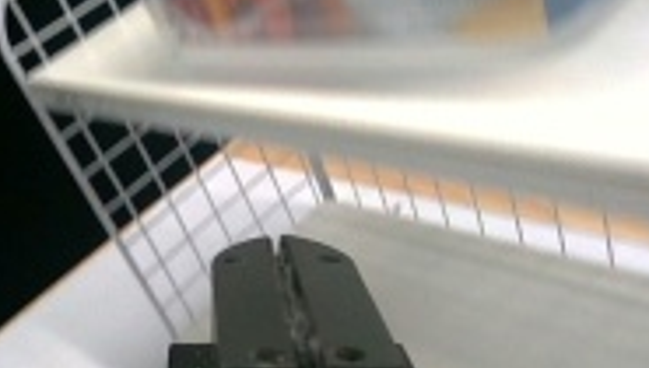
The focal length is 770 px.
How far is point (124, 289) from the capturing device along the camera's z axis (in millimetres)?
560

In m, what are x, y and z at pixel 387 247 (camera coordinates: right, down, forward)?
(0.037, 0.040, 0.479)

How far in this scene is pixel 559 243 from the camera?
1.411 ft

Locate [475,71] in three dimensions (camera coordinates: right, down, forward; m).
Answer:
(0.040, -0.030, 0.218)

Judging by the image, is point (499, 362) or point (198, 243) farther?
point (198, 243)

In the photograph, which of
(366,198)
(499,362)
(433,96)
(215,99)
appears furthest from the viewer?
(366,198)

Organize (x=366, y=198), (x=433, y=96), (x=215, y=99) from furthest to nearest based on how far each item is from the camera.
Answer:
(x=366, y=198) > (x=215, y=99) > (x=433, y=96)

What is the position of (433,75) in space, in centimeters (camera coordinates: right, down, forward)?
(2.9, -3.0, 22.4)

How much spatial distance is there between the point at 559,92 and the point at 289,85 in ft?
0.295

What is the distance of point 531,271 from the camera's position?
16.56 inches

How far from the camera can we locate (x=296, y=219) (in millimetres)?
542

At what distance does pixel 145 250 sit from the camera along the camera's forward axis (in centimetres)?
59.3

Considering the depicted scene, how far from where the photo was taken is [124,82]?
0.316 meters

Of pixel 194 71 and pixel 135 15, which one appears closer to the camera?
pixel 194 71

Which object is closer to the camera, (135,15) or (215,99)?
(215,99)

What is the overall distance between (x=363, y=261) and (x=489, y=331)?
103mm

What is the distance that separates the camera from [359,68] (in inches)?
9.65

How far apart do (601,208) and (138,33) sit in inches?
10.19

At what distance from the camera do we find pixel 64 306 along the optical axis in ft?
1.860

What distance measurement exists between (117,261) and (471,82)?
17.51 inches

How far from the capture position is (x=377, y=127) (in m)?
0.211

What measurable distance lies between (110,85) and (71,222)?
1068 mm

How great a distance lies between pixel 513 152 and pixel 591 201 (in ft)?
0.064
